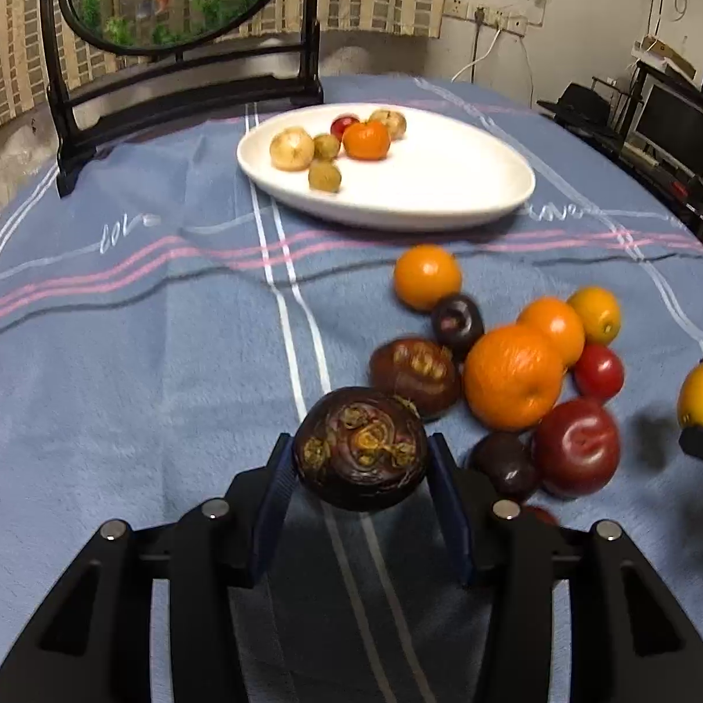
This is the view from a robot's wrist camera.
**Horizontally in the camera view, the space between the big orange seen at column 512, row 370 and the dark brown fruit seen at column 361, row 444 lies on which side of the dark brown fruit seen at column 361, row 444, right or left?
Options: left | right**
right

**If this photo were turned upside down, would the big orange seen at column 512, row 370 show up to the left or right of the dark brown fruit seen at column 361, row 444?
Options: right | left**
left

